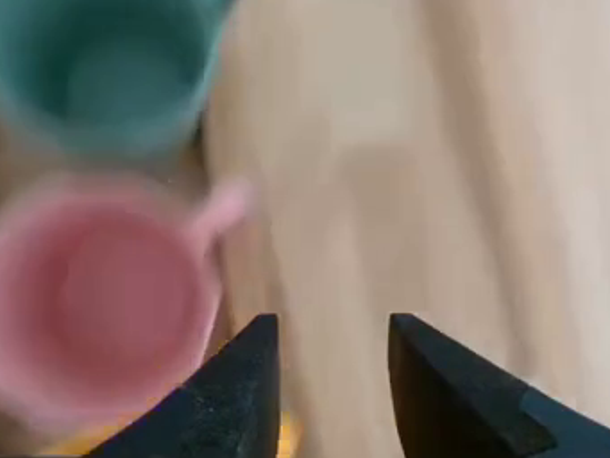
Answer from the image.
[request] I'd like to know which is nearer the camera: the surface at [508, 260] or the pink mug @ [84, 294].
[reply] I'd say the pink mug @ [84, 294].
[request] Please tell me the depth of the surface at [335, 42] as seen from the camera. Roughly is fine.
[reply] 13 in or so.
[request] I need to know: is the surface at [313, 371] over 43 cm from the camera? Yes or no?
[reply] No
